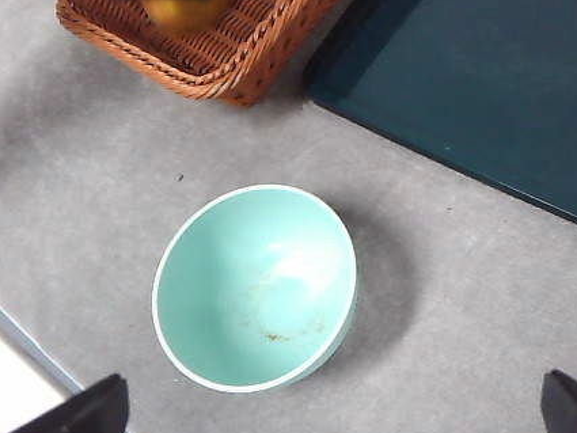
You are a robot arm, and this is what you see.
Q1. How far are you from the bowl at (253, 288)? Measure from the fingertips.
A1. 27.9 cm

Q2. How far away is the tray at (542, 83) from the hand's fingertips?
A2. 32.8 cm

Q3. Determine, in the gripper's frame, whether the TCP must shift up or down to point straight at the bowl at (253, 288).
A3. down

